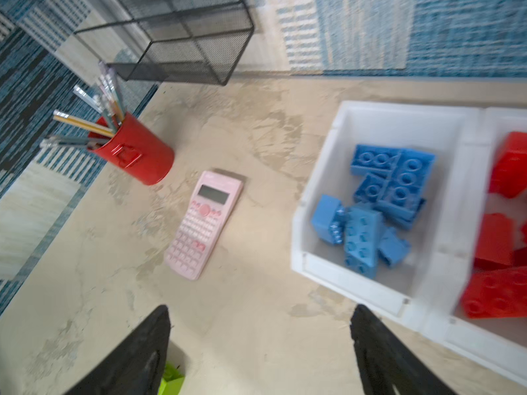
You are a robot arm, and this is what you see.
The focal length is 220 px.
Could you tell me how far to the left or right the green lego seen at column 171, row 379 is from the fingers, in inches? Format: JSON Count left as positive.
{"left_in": 4.0}
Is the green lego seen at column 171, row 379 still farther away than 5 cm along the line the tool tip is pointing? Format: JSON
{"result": true}
